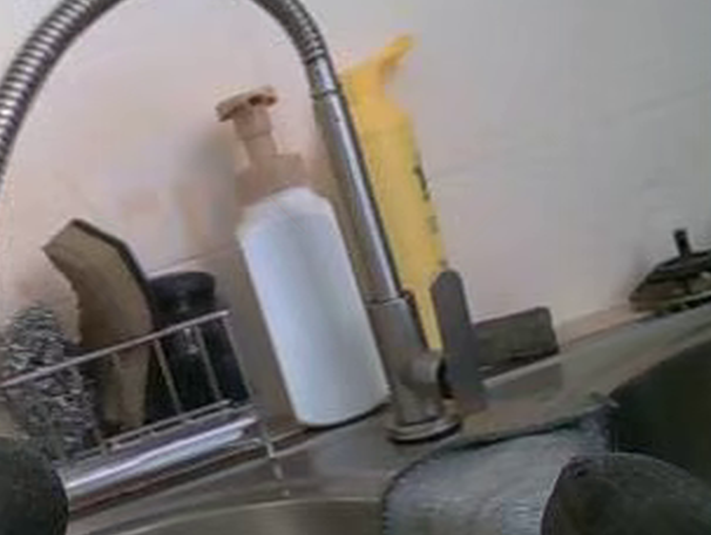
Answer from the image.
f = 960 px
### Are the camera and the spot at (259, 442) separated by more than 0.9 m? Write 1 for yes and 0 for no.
0

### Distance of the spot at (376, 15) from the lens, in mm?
~589 mm.

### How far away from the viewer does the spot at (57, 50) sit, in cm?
~37.2 cm.

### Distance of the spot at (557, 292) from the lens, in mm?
~618 mm.

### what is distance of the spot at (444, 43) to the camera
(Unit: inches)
~23.6 in.

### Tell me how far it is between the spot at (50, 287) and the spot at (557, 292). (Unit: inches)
~12.3 in.

